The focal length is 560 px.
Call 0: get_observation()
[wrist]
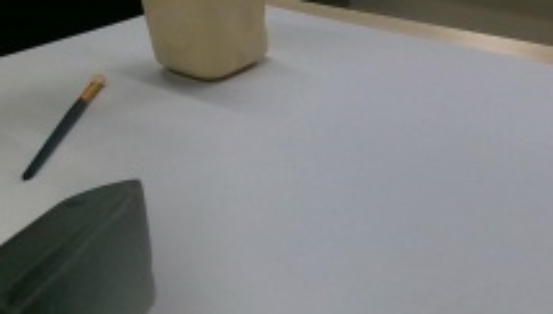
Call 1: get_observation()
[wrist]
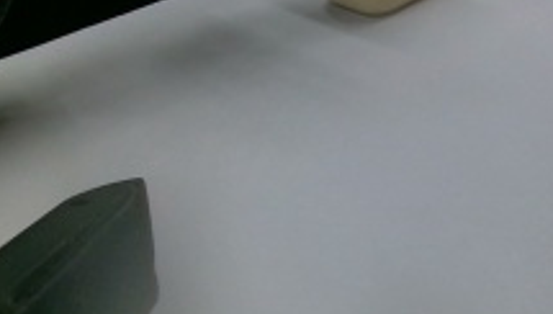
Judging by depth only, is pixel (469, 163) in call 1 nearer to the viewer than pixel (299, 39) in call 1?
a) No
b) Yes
b
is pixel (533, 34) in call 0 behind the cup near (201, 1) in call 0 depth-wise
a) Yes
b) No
a
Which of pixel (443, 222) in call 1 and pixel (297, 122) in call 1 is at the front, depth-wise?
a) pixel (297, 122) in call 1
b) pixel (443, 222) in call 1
b
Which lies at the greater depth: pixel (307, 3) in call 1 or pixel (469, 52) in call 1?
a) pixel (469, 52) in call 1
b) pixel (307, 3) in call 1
b
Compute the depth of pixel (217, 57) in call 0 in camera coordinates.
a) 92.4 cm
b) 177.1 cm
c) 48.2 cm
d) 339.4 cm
c
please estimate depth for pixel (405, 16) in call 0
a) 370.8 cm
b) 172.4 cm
b
